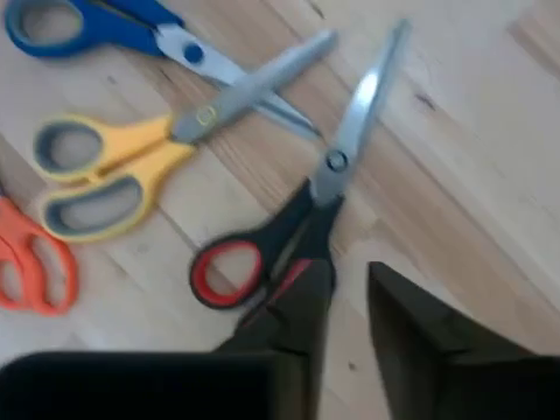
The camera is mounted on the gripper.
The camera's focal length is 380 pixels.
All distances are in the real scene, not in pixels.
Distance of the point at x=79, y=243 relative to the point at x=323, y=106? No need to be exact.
167mm
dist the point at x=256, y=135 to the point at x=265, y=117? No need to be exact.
12mm
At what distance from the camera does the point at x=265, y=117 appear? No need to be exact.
212mm
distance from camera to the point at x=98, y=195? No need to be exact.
230mm
